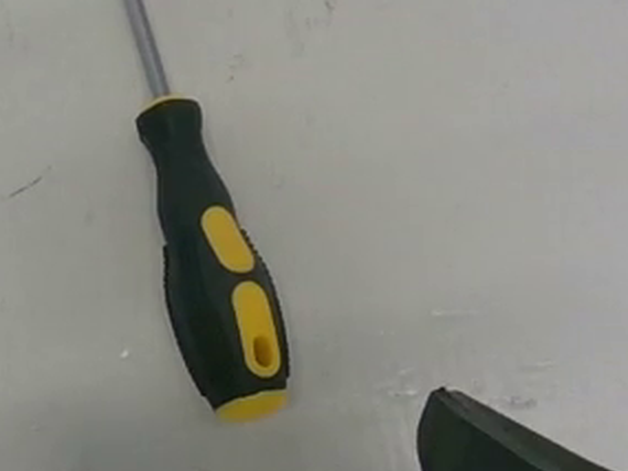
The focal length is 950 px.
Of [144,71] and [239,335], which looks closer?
[239,335]

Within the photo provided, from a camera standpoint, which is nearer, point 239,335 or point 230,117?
point 239,335

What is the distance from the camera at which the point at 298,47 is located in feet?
0.88

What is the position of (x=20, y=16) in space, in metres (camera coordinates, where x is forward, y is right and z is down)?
(0.270, -0.085, -0.064)

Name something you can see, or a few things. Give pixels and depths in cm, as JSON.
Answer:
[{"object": "screwdriver", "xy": [217, 280], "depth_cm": 22.2}]

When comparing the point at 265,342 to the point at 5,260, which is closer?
the point at 265,342

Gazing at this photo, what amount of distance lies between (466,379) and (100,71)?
129 millimetres

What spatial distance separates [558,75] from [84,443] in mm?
156

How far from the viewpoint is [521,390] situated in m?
0.24

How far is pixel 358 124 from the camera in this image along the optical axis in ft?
0.86

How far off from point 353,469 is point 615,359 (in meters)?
0.07

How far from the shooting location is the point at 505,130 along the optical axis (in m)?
0.26

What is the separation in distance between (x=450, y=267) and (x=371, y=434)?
4.7cm

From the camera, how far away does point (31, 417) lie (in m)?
0.24

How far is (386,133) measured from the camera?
0.26 meters

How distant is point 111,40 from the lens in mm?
268

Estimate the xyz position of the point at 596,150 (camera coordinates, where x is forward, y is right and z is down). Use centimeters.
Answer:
(26.0, 7.0, -2.1)

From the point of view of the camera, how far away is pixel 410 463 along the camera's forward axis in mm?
236
